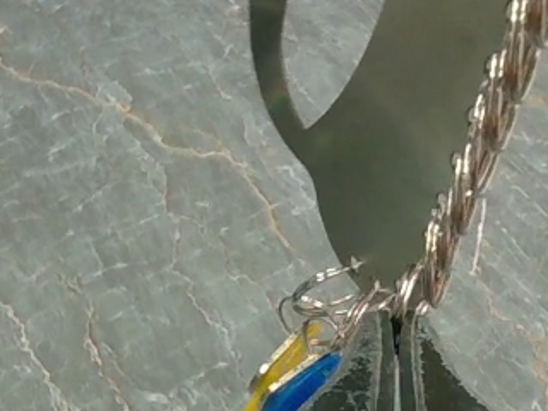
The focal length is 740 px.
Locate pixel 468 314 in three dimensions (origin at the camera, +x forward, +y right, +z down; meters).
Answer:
(0.432, 0.118, 0.066)

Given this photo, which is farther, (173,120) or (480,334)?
(173,120)

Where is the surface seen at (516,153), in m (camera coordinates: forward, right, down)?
(0.534, 0.181, -0.040)

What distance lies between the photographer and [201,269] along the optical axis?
41.7 cm

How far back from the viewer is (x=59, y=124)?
0.464m

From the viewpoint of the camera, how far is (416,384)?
0.337 ft

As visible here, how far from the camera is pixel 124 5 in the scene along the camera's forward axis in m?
0.542

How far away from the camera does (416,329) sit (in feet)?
0.431

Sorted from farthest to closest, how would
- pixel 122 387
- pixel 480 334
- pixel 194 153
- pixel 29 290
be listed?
pixel 194 153
pixel 480 334
pixel 29 290
pixel 122 387

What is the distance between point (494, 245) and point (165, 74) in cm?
24.3

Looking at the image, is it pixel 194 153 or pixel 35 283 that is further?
pixel 194 153

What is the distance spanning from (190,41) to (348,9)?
0.458 ft

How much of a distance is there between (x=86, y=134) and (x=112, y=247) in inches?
3.26

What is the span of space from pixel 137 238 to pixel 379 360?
321 millimetres

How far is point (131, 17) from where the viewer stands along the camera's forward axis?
535 millimetres

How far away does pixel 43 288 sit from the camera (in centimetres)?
39.4

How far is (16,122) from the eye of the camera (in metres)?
0.457

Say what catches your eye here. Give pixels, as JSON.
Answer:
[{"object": "keys", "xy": [288, 384]}]
